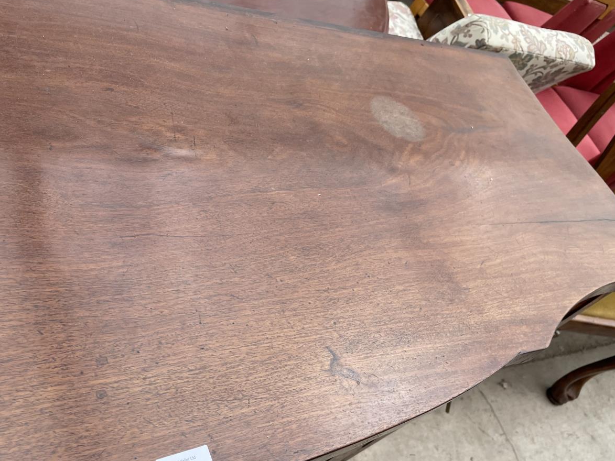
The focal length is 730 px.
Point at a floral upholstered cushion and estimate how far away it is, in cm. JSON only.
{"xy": [523, 47], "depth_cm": 203.4}
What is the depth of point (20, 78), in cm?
122.8
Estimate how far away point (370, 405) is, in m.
1.15
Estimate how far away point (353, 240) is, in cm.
128.3
